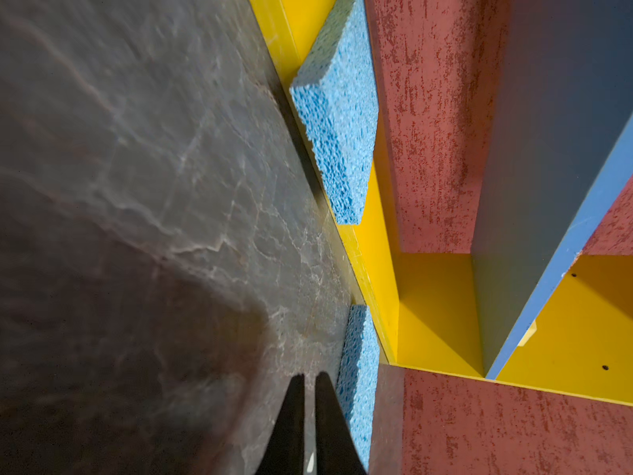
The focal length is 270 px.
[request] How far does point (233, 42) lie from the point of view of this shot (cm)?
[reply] Around 9.1 centimeters.
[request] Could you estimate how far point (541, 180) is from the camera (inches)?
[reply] Maybe 7.2 inches.
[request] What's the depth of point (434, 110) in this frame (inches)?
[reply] About 19.0 inches.
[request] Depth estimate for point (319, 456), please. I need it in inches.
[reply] I'd estimate 2.7 inches.
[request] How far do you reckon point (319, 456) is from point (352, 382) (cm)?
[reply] Roughly 13.1 centimeters in a straight line.
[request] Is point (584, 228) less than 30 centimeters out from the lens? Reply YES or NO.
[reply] YES
